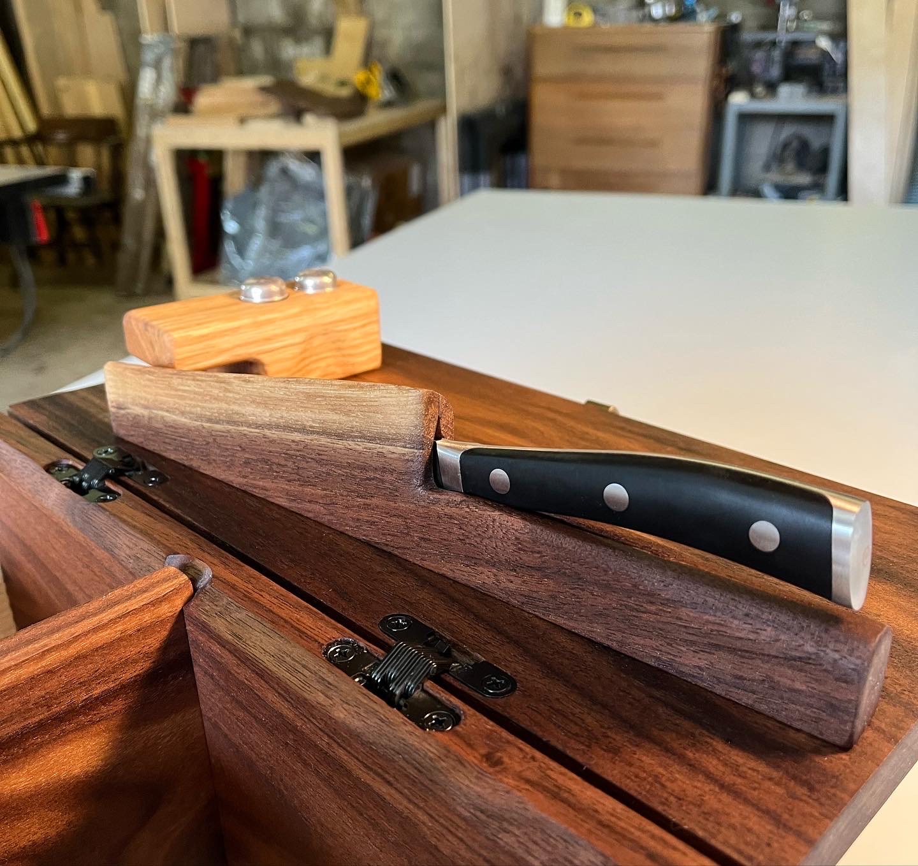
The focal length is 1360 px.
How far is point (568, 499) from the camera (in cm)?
32.8
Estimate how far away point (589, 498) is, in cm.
32.3
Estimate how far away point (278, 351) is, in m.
0.475
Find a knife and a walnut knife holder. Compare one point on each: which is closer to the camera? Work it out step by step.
Knife: at (684, 509), depth ≈ 30.5 cm
Walnut knife holder: at (502, 546), depth ≈ 35.1 cm
Comparison: 30.5 < 35.1
Closer to the camera: knife
